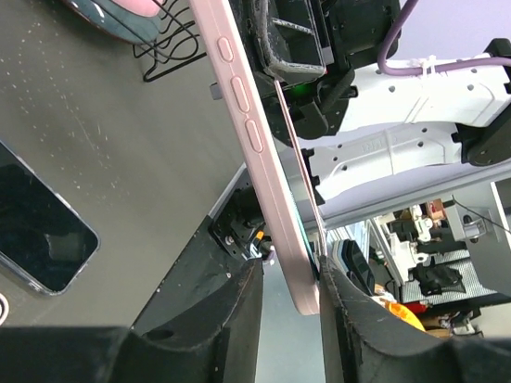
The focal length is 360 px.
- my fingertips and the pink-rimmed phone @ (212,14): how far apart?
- roughly 9.7 cm
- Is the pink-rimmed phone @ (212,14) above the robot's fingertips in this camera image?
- yes
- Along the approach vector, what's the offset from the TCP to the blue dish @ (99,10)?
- roughly 34.1 cm
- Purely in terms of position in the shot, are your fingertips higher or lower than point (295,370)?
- higher
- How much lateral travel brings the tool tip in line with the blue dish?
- left: 20.8 cm
